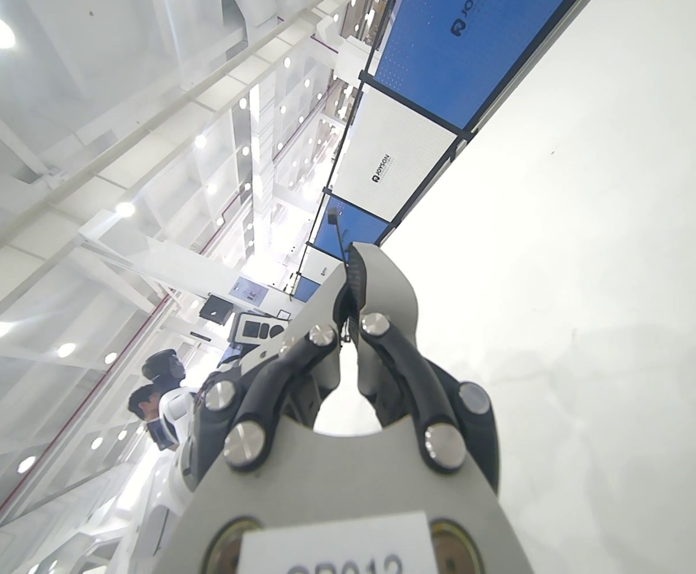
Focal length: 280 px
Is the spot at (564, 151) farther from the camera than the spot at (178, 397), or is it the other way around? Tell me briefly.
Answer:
The spot at (178, 397), it's more distant.
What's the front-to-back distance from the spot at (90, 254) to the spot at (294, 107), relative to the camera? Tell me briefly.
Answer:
7.7 ft, approximately.
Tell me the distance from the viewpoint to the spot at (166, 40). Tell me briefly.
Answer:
The camera is 17.9 ft from the spot at (166, 40).
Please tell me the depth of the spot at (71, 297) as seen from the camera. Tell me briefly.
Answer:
Estimated at 18.7 ft.
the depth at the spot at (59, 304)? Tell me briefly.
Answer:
Around 18.2 ft.
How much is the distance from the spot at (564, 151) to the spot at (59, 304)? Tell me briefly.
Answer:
Close to 26.8 ft.
